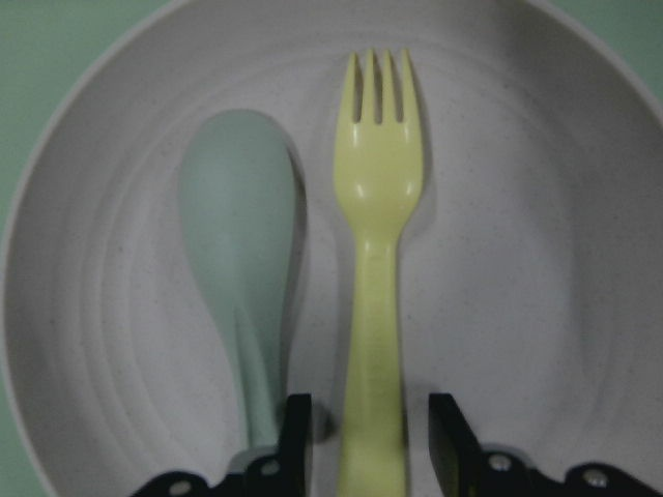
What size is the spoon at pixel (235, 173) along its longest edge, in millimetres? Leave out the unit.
92

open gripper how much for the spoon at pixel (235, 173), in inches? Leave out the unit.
1.2

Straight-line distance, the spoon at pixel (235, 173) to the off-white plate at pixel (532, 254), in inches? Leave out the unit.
3.8

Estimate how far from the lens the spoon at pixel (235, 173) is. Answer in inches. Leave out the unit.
5.8

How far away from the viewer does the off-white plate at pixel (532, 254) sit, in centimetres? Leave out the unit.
15.1

